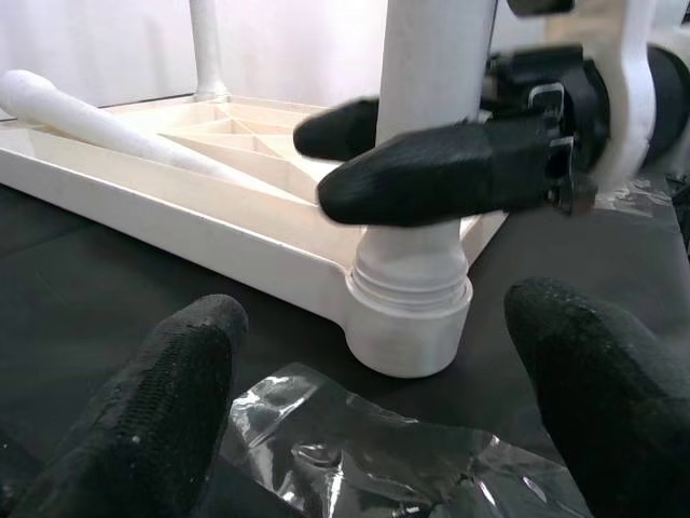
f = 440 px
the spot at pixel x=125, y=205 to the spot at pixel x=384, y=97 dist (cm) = 20
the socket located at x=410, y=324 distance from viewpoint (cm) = 19
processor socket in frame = No
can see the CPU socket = No
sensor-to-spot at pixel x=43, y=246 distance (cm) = 29
